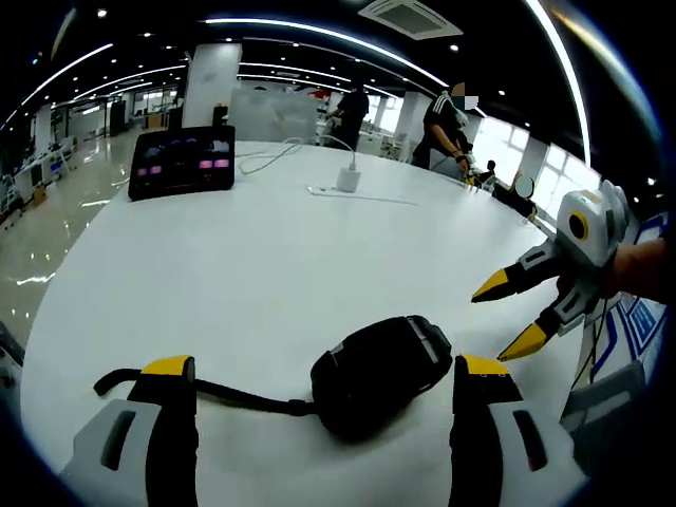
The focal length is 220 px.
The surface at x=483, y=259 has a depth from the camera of 16 in.
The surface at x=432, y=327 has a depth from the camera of 5 in.
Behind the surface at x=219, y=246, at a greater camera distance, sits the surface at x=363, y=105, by 82 in.
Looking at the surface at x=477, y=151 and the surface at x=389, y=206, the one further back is the surface at x=477, y=151.
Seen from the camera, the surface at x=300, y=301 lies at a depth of 9 in.
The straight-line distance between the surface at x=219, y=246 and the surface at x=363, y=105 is 114 in.
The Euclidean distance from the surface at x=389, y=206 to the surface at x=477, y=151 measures 237 in.
